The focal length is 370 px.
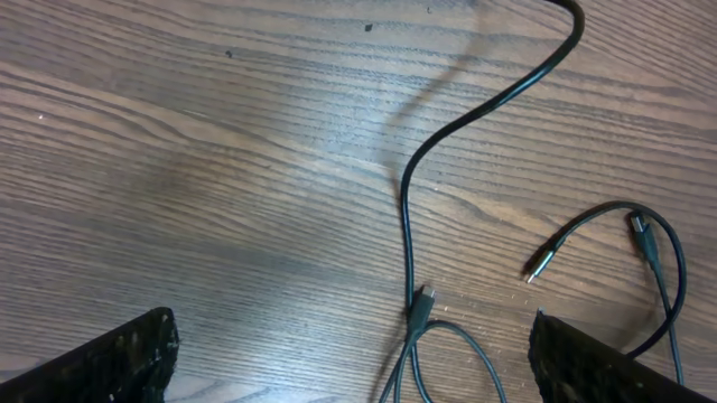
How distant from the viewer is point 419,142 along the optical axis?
0.239 metres

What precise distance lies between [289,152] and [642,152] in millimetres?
263

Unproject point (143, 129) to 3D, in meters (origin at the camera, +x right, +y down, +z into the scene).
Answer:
(-0.123, -0.042, 0.206)

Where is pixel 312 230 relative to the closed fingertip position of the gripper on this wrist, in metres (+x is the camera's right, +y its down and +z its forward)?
(-0.030, -0.016, 0.139)

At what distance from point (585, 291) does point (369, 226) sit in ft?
0.604

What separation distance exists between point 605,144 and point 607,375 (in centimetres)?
25.1

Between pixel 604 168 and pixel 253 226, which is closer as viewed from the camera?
pixel 253 226

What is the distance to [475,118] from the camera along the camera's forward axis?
0.787 ft

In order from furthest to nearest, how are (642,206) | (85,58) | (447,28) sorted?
(642,206) > (447,28) > (85,58)

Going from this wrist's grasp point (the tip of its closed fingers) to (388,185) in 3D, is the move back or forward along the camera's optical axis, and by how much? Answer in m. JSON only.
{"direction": "forward", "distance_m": 0.144}

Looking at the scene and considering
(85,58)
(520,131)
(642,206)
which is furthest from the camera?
(642,206)

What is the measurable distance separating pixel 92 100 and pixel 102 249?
0.085 meters

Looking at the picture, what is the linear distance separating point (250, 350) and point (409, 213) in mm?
139

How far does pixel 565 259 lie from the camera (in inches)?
10.83

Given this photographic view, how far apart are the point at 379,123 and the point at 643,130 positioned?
0.205m

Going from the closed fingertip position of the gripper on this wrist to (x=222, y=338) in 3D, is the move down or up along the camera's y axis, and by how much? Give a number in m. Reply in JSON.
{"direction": "down", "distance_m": 0.054}

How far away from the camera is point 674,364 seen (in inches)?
12.24

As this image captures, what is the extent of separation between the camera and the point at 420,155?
0.239 metres

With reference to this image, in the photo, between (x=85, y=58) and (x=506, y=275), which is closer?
(x=85, y=58)

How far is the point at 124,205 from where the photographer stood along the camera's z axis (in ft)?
0.689

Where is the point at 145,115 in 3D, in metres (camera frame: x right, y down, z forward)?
(-0.122, -0.049, 0.205)

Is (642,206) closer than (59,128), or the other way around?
(59,128)

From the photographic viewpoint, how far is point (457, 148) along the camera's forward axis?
24.4 centimetres

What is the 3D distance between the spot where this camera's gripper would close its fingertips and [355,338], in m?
0.168

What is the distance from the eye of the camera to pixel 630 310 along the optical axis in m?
0.296

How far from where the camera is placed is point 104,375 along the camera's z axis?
0.068m

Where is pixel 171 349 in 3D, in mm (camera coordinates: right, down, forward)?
(-48, 38, 93)
